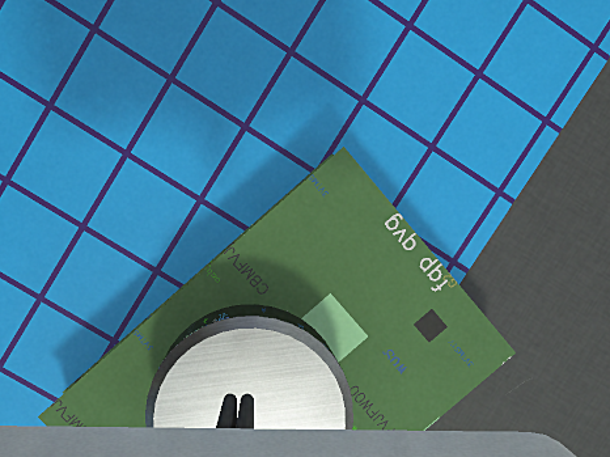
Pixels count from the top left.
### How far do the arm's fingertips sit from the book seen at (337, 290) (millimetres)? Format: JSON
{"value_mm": 107}

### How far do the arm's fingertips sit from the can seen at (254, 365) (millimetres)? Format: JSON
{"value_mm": 60}

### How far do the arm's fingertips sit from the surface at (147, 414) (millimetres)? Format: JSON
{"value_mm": 76}

